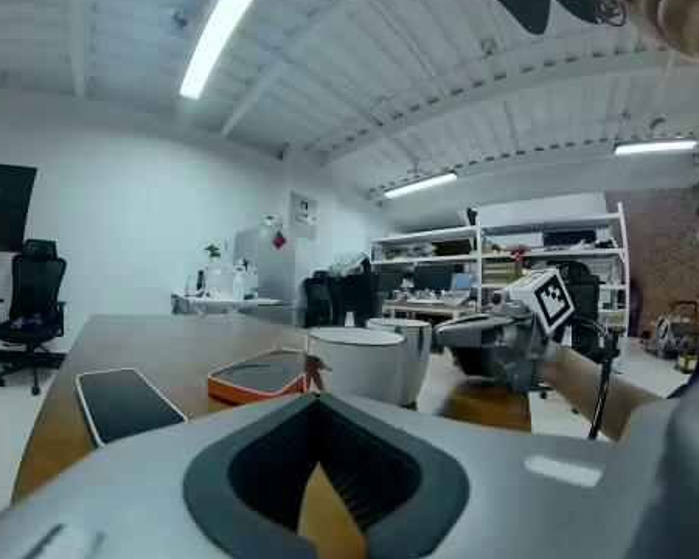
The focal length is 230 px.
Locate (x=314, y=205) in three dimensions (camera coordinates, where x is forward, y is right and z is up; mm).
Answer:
(3427, -509, 1121)

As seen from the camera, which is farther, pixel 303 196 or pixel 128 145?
pixel 303 196

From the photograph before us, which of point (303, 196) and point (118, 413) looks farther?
point (303, 196)

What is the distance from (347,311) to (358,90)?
234.2cm

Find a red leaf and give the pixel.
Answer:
[316, 371]

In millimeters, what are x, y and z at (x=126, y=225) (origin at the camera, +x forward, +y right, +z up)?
(1685, -2190, 554)

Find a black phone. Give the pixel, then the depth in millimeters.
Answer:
(125, 404), 149 millimeters

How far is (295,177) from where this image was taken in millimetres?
3170

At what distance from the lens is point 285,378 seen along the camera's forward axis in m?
0.267

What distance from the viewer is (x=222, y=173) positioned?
8.155ft

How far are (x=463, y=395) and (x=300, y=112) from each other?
10.420 feet

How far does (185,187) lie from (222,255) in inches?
35.90

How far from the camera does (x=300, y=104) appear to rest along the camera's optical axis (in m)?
2.334

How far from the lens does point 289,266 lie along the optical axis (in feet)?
8.341

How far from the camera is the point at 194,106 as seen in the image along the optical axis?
6.747 ft

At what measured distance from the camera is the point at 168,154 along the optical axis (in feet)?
6.475

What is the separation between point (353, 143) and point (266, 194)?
1.425 m

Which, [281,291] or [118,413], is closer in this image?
[118,413]

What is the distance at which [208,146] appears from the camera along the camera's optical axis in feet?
7.674
